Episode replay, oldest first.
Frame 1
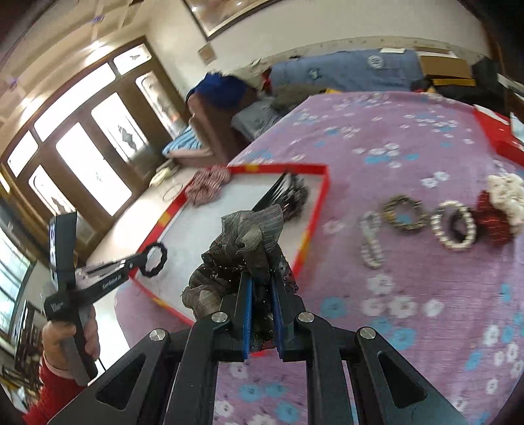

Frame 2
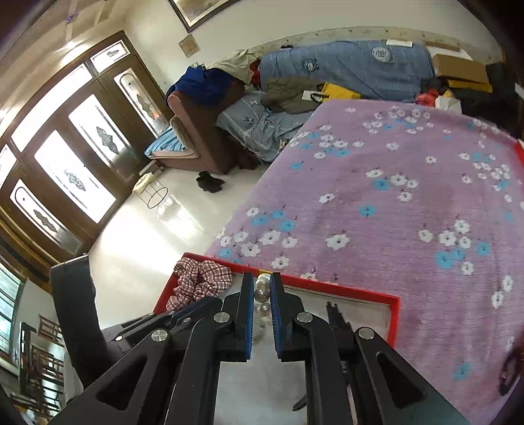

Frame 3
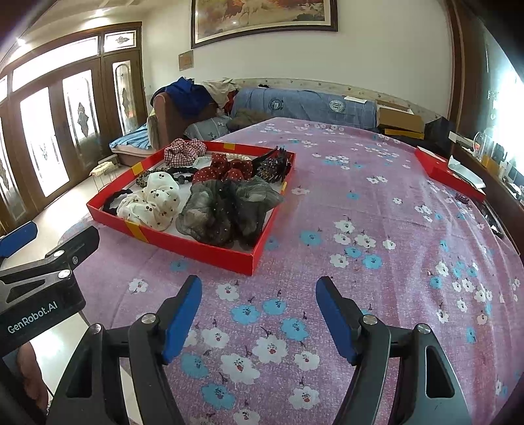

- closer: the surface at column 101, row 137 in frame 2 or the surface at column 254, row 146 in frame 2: The surface at column 254, row 146 in frame 2
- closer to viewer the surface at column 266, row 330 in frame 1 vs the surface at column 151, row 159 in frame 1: The surface at column 266, row 330 in frame 1
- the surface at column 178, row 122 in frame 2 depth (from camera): 5 ft
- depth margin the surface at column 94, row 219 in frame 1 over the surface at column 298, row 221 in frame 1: 7 ft
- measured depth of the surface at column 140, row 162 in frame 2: 9 ft
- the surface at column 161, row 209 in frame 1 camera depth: 8 ft
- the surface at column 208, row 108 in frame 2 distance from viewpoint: 5 ft
